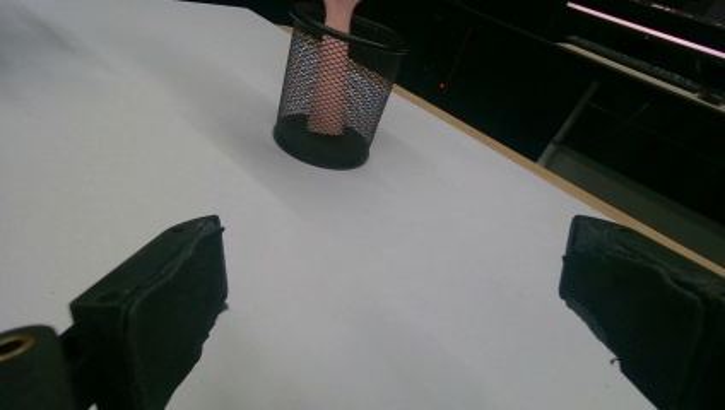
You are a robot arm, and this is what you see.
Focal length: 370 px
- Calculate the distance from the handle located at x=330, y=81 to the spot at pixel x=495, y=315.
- 18.2 cm
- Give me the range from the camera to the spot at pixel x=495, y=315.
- 21.2 cm
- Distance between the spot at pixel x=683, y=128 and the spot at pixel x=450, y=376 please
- 170.8 cm
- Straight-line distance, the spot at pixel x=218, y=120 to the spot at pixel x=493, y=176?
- 26.0 cm
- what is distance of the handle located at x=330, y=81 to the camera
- 25.3 cm
